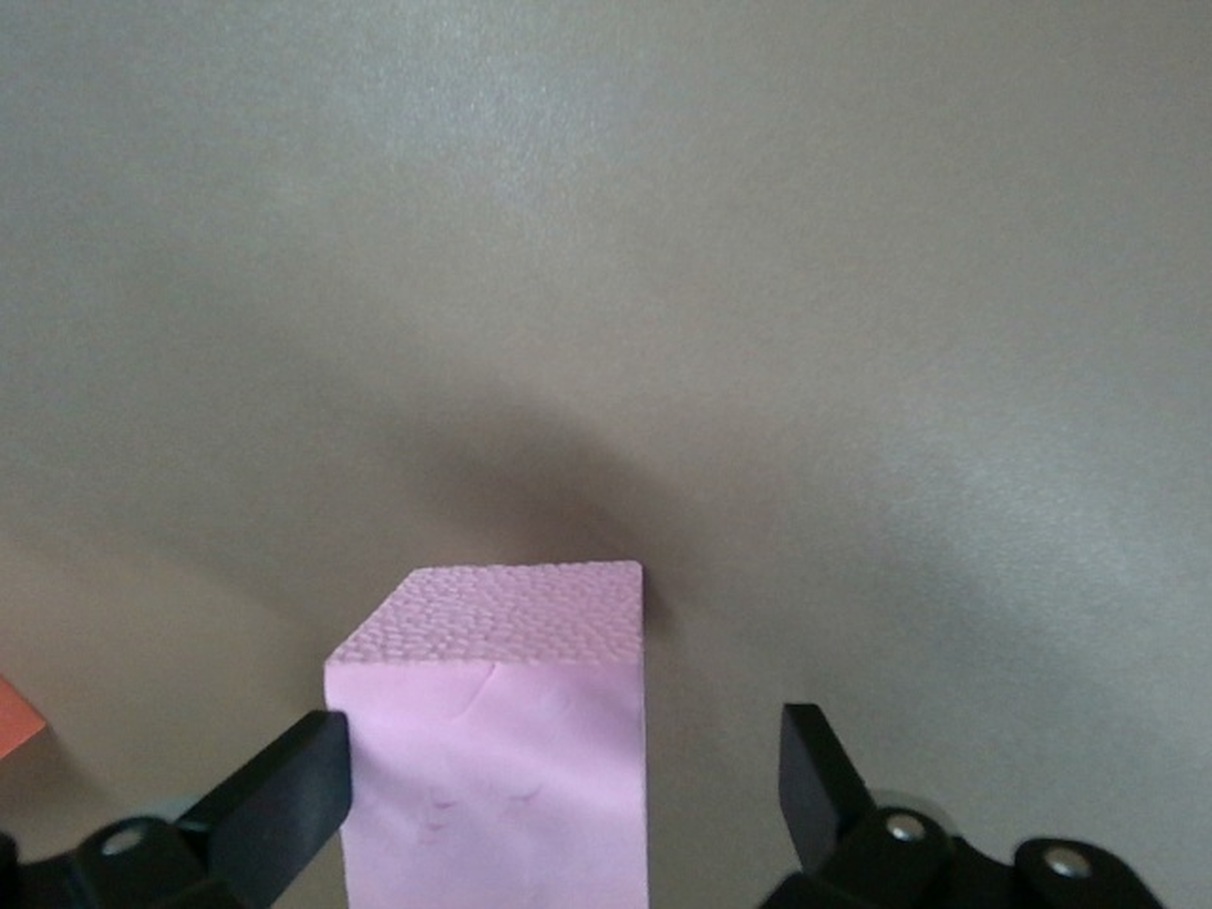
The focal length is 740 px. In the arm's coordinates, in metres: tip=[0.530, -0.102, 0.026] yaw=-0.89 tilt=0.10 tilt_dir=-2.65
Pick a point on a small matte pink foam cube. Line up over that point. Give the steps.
Small matte pink foam cube: pixel (489, 686)
Where the gripper would land: (565, 740)
Error right in the picture ≈ -0.011 m
Error up in the picture ≈ 0.027 m
Picture right, in the arm's axes = (cos(yaw), sin(yaw)) = (cos(-0.89), sin(-0.89)) = (0.629, -0.777)
Picture up, in the arm's axes = (-sin(yaw), cos(yaw)) = (0.777, 0.629)
Move = error right × picture right + error up × picture up = -0.011 × (0.629, -0.777) + 0.027 × (0.777, 0.629) = (0.014, 0.026) m
Target = tip + move = (0.530, -0.102) + (0.014, 0.026) = (0.544, -0.076) m
Distance to move = √(0.014² + 0.026²) = 0.030 m
Lined up already (within 0.02 m)? 0.030 ≥ 0.02, so no
